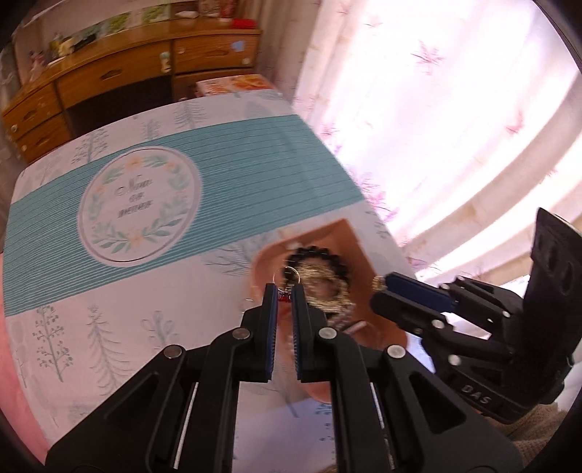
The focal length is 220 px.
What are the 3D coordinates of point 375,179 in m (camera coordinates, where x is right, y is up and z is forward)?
(0.217, 0.117, 0.498)

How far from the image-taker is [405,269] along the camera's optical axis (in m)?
0.30

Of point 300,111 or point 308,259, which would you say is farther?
point 300,111

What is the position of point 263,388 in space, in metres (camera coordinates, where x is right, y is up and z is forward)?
(-0.023, -0.168, 0.192)

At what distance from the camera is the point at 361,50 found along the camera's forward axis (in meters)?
0.37

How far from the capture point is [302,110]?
660mm

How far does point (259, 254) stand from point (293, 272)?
5.1cm

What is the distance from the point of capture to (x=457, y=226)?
28.1 cm

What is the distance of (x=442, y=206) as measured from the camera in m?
0.32

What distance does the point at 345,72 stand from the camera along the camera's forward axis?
43.4cm

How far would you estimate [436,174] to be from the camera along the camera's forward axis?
320 millimetres

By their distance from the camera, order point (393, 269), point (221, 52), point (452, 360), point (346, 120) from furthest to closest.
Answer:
point (221, 52), point (346, 120), point (393, 269), point (452, 360)

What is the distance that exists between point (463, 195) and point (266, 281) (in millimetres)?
334

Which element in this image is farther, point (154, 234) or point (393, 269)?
point (393, 269)

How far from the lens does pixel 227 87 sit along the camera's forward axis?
0.60m

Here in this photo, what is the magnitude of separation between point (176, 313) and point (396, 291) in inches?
8.43

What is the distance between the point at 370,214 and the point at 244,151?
0.22 metres
